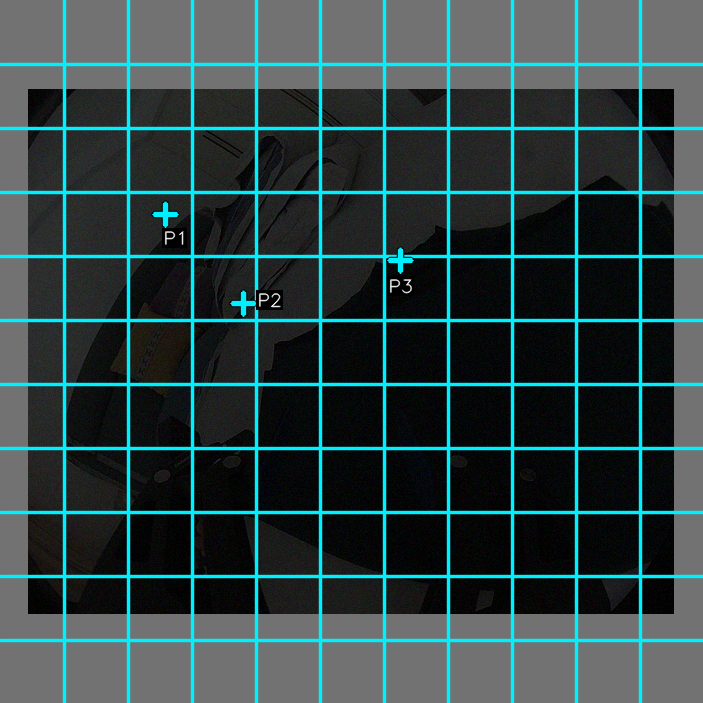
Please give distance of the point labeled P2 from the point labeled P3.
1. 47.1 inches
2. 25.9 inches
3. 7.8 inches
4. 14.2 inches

2

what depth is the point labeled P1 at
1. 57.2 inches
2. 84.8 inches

1

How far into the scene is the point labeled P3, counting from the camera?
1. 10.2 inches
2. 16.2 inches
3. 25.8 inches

1

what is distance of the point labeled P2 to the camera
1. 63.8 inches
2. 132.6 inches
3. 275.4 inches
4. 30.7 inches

4

